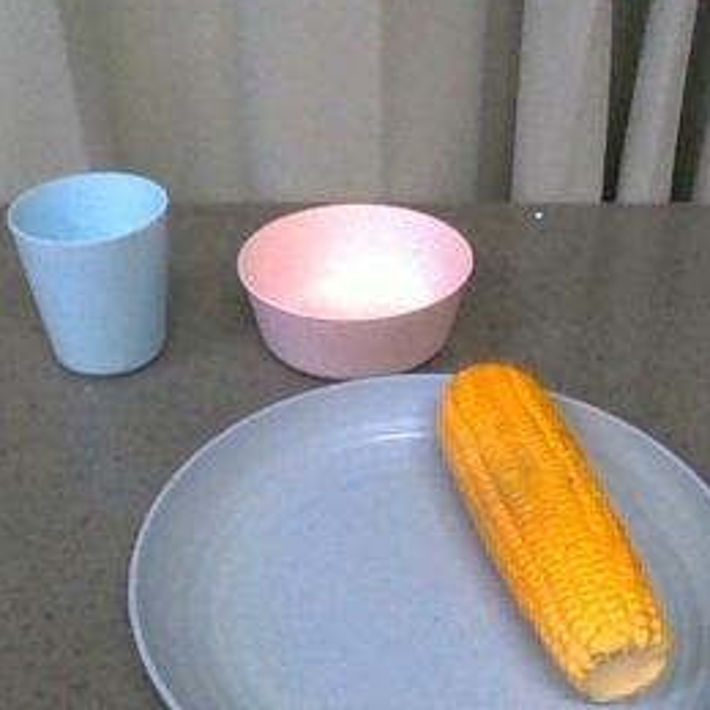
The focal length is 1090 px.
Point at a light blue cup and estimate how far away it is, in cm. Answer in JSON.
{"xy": [91, 268], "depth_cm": 50.6}
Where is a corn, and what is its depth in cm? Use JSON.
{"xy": [552, 525], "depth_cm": 38.4}
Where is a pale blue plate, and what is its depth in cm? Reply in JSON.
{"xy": [290, 662], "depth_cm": 39.1}
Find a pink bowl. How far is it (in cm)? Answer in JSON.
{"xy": [353, 285], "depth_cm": 60.7}
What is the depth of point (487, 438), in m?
0.429
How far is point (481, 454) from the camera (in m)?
0.426
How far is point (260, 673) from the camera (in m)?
0.387
